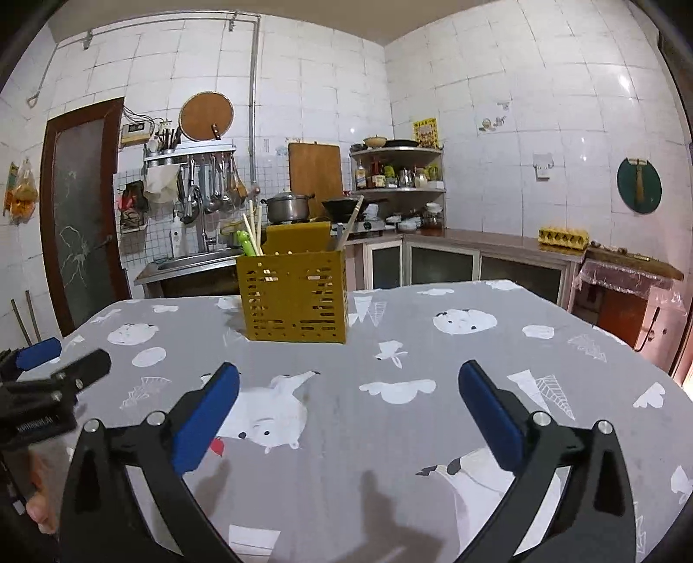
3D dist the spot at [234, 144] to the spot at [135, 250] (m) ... 0.93
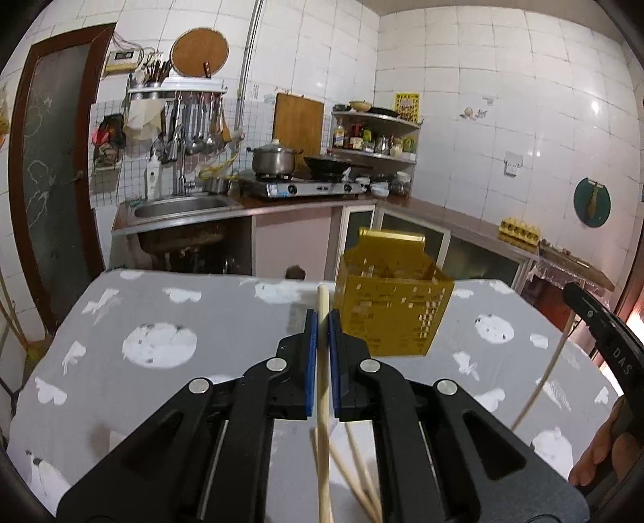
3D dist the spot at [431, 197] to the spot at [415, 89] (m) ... 1.00
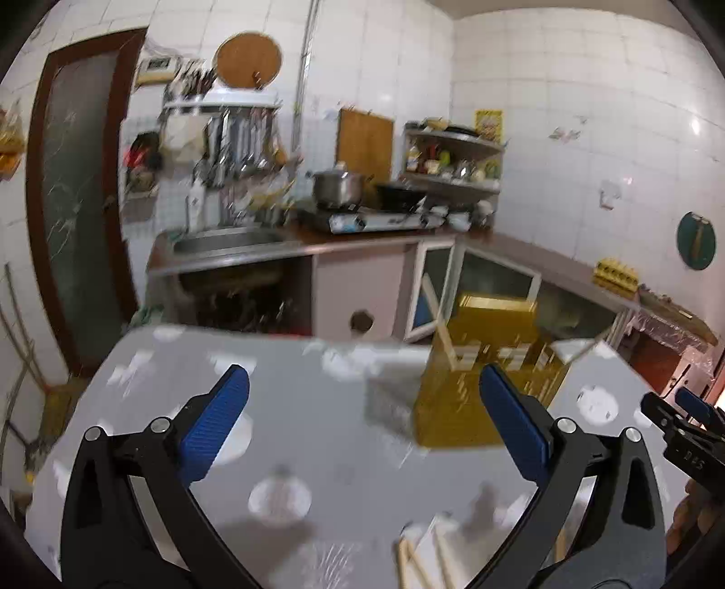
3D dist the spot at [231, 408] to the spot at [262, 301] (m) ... 1.44
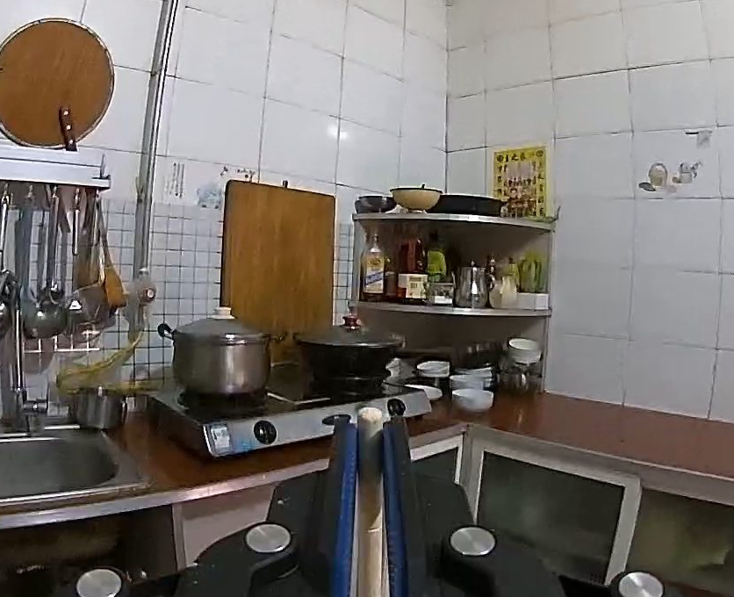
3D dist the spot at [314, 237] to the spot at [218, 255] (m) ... 0.37
